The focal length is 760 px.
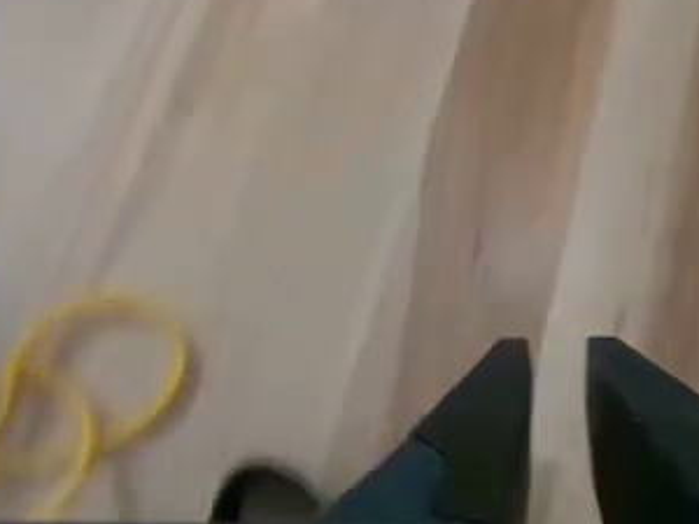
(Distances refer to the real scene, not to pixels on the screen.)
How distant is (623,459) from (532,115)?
14.6cm

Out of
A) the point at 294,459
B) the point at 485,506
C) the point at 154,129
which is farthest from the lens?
the point at 154,129

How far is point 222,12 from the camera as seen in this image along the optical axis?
0.734ft

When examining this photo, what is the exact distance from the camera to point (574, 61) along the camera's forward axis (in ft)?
0.708

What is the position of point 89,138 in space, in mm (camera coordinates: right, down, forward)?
(-66, -32, 212)

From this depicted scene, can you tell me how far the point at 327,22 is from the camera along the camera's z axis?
222 mm

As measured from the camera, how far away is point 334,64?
218mm

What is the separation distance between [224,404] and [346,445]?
0.030 m

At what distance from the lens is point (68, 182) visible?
20.8 centimetres

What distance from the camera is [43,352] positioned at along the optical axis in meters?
0.194

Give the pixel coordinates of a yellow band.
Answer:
[52, 399]

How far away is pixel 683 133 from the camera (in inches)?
8.14

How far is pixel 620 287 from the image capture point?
0.633 feet

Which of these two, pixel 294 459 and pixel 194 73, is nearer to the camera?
pixel 294 459

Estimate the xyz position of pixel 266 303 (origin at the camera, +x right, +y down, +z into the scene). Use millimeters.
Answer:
(-19, 10, 196)

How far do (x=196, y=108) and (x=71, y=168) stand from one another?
0.035 m

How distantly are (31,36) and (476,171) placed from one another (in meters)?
0.126
